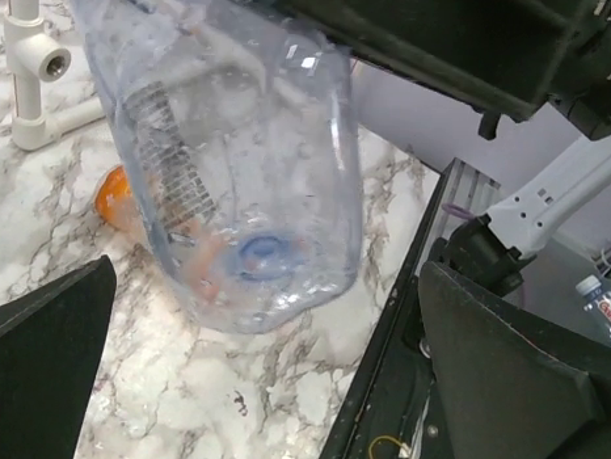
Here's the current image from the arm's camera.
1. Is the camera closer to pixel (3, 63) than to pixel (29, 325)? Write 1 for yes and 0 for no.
0
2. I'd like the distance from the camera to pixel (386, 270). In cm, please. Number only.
68.1
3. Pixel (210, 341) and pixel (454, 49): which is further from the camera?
pixel (210, 341)
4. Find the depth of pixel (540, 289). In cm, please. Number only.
76.2
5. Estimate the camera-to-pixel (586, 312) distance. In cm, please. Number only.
76.8
